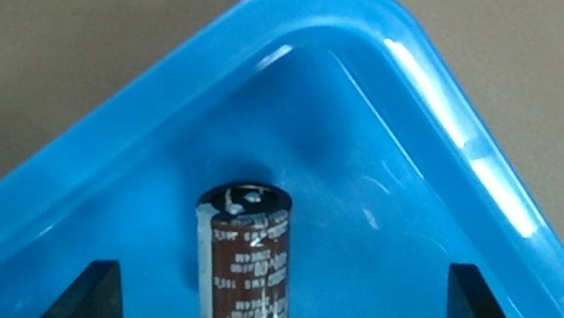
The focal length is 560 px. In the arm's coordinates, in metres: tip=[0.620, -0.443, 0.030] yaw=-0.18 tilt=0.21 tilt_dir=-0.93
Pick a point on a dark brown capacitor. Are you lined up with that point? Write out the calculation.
Dark brown capacitor: at (245, 267)
Where the gripper would land: (282, 277)
Offset right in the image ≈ -0.011 m
Offset up in the image ≈ 0.007 m
Image right, in the arm's axes = (cos(yaw), sin(yaw)) = (cos(-0.18), sin(-0.18)) = (0.984, -0.179)
Image up, in the arm's axes = (-sin(yaw), cos(yaw)) = (0.179, 0.984)
Move = offset right * image right + offset up * image up = -0.011 * (0.984, -0.179) + 0.007 * (0.179, 0.984) = (-0.010, 0.009) m
New position = tip + move = (0.620, -0.443) + (-0.010, 0.009) = (0.610, -0.434) m
Distance to move = sqrt((-0.010)^2 + 0.009^2) = 0.013 m
Lined up (within 0.02 m)? 0.013 < 0.02, so yes
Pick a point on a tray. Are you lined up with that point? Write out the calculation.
Tray: at (430, 93)
Where the gripper would land: (282, 277)
Offset right in the image ≈ 0.044 m
Offset up in the image ≈ 0.058 m
Image right, in the arm's axes = (cos(yaw), sin(yaw)) = (cos(-0.18), sin(-0.18)) = (0.984, -0.179)
Image up, in the arm's axes = (-sin(yaw), cos(yaw)) = (0.179, 0.984)
Move = offset right * image right + offset up * image up = 0.044 * (0.984, -0.179) + 0.058 * (0.179, 0.984) = (0.054, 0.049) m
New position = tip + move = (0.620, -0.443) + (0.054, 0.049) = (0.674, -0.394) m
Distance to move = sqrt(0.054^2 + 0.049^2) = 0.073 m
Lined up (within 0.02 m)? 0.073 >= 0.02, so no
